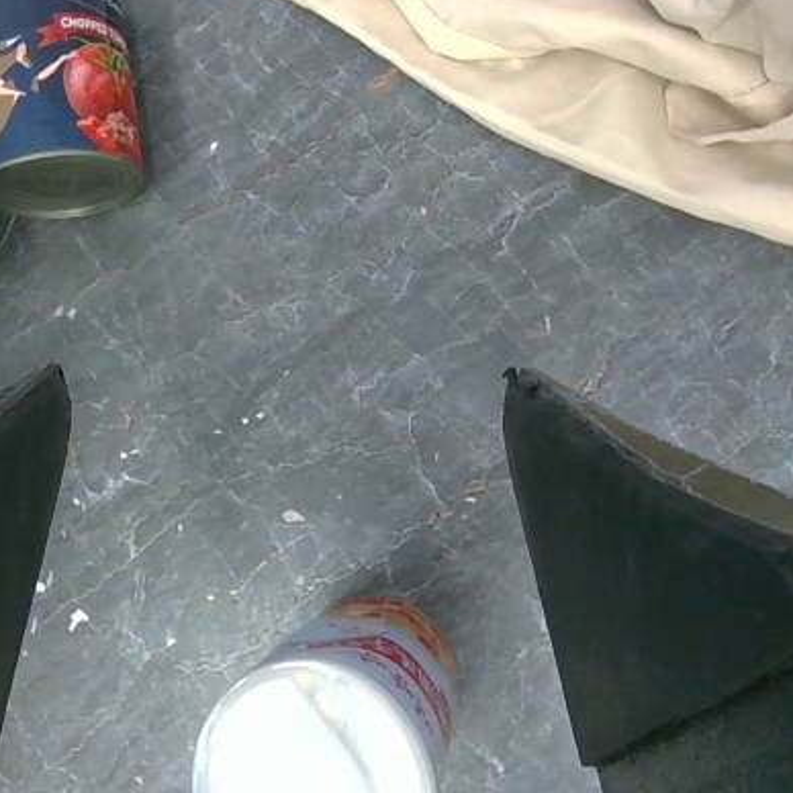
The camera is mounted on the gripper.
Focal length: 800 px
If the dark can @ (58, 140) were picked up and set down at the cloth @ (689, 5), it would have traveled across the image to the right.
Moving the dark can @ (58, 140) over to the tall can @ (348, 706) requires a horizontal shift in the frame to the right.
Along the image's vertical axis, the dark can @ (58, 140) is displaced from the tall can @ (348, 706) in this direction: up.
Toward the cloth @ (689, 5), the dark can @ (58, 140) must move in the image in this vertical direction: up.
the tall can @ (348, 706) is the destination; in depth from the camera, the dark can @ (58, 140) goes closer
